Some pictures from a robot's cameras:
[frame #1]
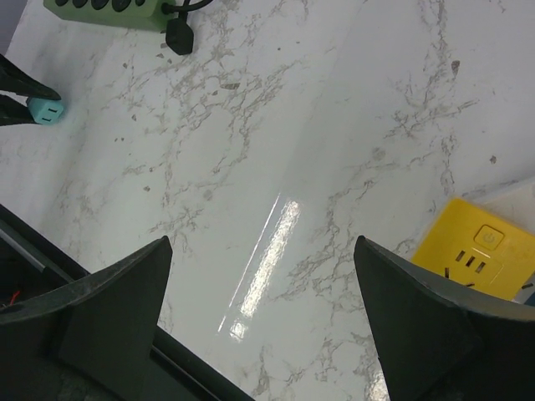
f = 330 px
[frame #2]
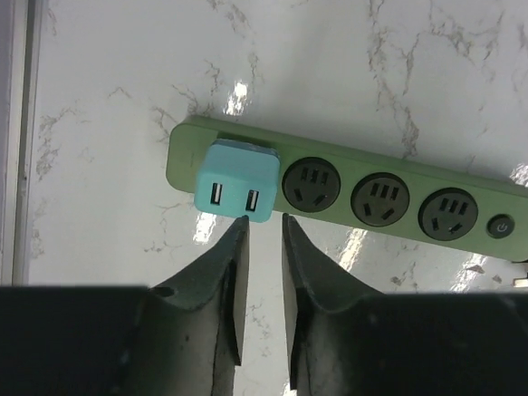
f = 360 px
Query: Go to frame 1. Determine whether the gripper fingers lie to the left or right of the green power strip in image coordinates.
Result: right
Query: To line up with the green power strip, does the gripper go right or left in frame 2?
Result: right
